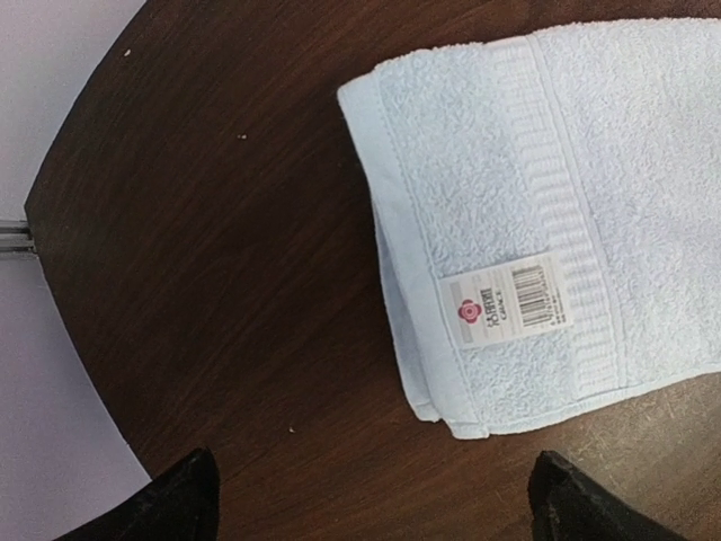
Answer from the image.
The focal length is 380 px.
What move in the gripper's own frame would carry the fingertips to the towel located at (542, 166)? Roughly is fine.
0.07 meters right, 0.07 meters up, 0.08 meters forward
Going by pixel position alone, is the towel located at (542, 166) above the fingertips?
yes
